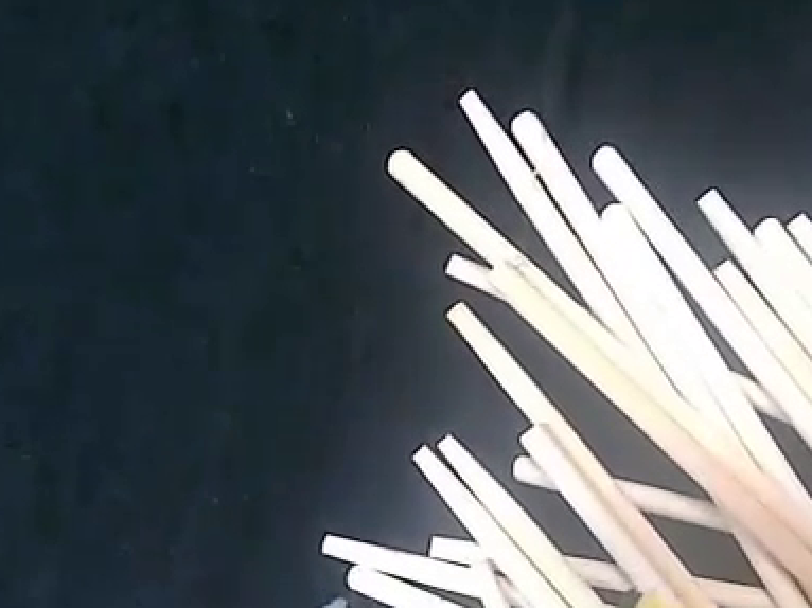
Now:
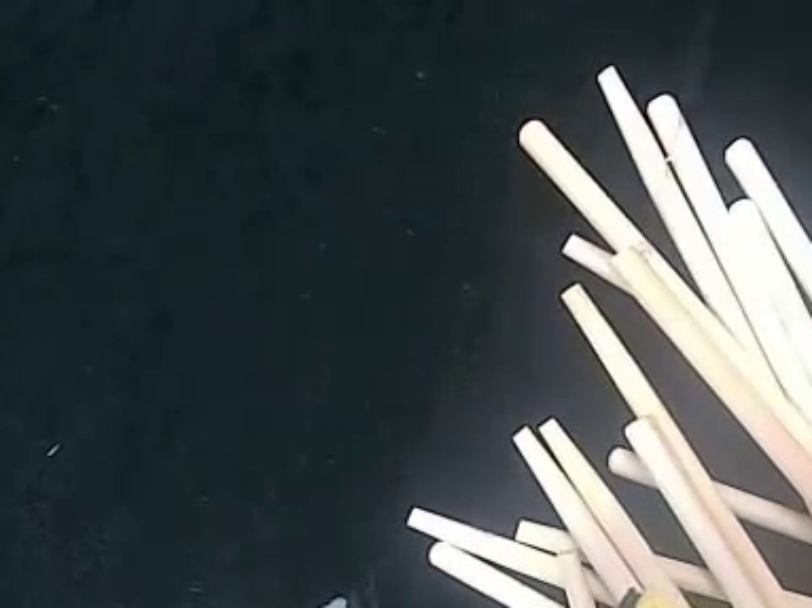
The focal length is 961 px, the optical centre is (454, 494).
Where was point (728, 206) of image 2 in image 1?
[599, 212]
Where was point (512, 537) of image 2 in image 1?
[425, 553]
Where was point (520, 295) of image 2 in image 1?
[405, 317]
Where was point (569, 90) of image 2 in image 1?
[431, 116]
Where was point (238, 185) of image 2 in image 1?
[124, 241]
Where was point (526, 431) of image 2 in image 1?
[425, 449]
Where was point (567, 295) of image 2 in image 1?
[451, 313]
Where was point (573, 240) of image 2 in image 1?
[454, 259]
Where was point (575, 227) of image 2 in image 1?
[453, 248]
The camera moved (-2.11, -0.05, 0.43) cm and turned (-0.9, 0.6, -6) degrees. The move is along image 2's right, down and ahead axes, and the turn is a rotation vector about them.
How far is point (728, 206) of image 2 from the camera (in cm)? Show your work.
In image 1: (599, 212)
Lens distortion: small
Corrected for the turn = (599, 212) rotated by (0.9, -0.6, 6) degrees = (619, 212)
Shift in x = 619 − 728 = -109 px
Pixels from centre = 619 − 454 = 165 px
Depth = (focal length × move right − pixels from centre × move ahead) ÷ shift = (961 × (-2.11) − 165 × 0.43) ÷ (-109) = (-2027.71 − 70.95) ÷ (-109) = -2098.66 ÷ (-109) = 19.3 cm
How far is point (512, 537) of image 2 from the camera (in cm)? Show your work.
In image 1: (425, 553)
Lens distortion: small
Corrected for the turn = (425, 553) rotated by (0.9, -0.6, 6) degrees = (410, 534)
Shift in x = 410 − 512 = -102 px
Pixels from centre = 410 − 454 = -44 px
Depth = (focal length × move right − pixels from centre × move ahead) ÷ shift = (961 × (-2.11) − (-44) × 0.43) ÷ (-102) = (-2027.71 − (-18.92)) ÷ (-102) = -2008.79 ÷ (-102) = 19.7 cm
